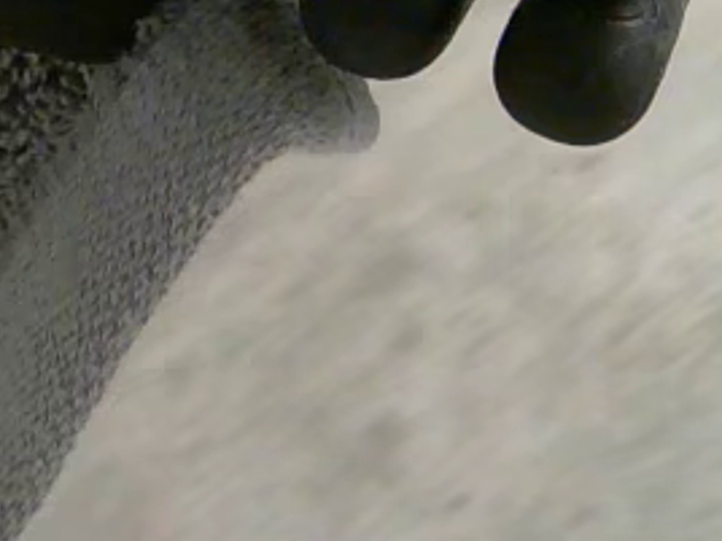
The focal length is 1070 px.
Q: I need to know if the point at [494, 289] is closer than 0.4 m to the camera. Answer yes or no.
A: No.
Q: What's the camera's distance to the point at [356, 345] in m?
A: 0.528
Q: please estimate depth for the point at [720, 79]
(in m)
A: 0.534
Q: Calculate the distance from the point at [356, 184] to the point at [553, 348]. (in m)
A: 0.122
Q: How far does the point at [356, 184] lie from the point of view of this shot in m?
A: 0.533
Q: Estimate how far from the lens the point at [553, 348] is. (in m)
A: 0.528
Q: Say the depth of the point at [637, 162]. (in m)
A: 0.533
